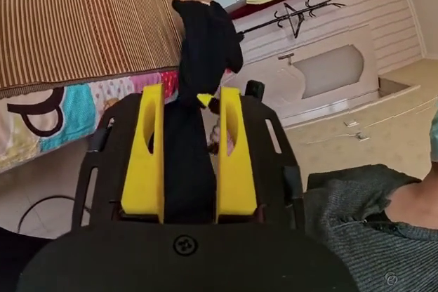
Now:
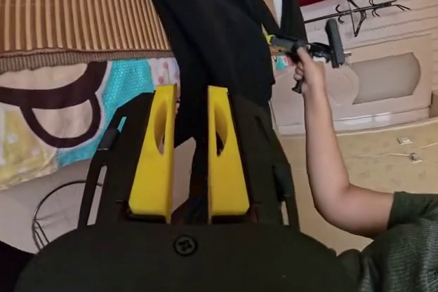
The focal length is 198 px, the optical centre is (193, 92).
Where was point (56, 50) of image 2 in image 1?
[40, 82]
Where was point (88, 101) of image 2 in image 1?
[55, 109]
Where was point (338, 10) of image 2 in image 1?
[277, 16]
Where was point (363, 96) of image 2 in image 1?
[310, 90]
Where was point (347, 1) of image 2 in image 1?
[285, 7]
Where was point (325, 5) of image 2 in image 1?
[263, 13]
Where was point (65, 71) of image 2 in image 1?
[42, 93]
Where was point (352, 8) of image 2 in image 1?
[289, 12]
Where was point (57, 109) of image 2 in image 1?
[40, 114]
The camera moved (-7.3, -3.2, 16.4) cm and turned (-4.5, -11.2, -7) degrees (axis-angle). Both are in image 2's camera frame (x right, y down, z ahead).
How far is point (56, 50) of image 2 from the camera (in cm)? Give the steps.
Match in image 1: (40, 82)
Lens distortion: too large to triangulate
Estimated depth: about 17.9 cm
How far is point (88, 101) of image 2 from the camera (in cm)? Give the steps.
Match in image 1: (55, 109)
Lens distortion: too large to triangulate
Estimated depth: about 20.1 cm
